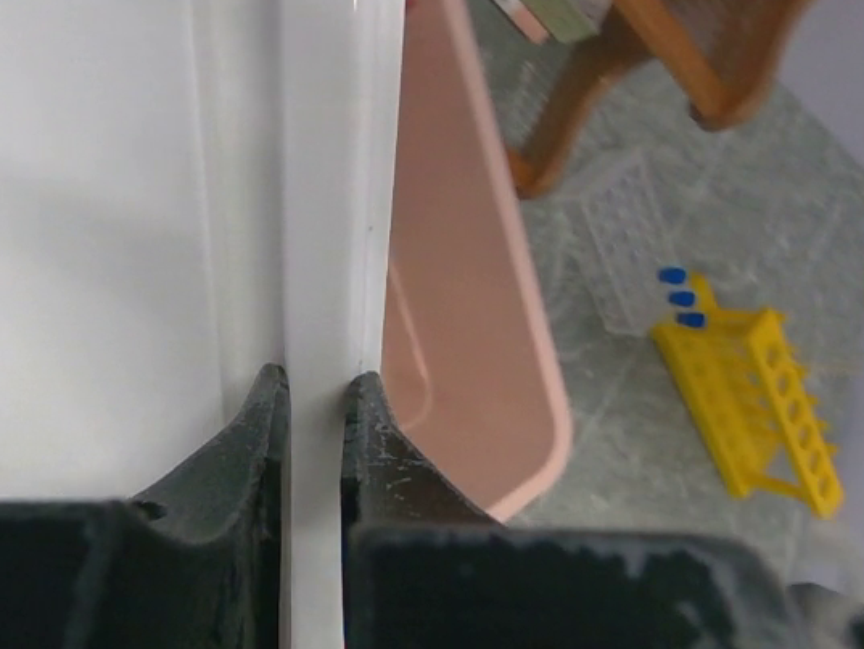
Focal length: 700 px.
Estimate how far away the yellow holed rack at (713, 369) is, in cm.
66.9
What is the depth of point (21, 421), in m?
0.176
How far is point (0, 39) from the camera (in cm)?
13.9
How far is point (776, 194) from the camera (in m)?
0.709
